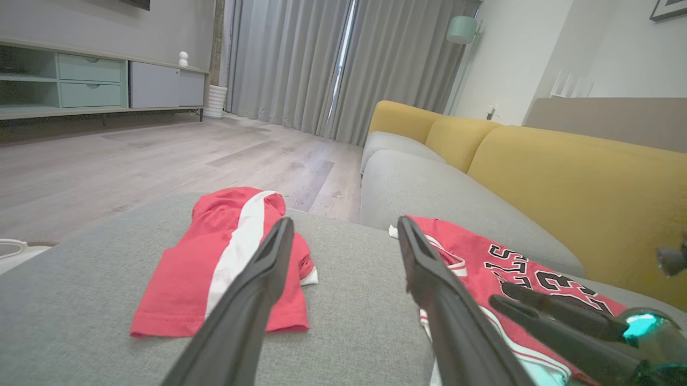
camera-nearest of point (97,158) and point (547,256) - Point (547,256).
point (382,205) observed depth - 0.80 meters.
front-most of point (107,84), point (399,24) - Point (107,84).
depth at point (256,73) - 3.47 meters.
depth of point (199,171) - 1.48 meters.
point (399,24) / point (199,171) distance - 3.04 meters.
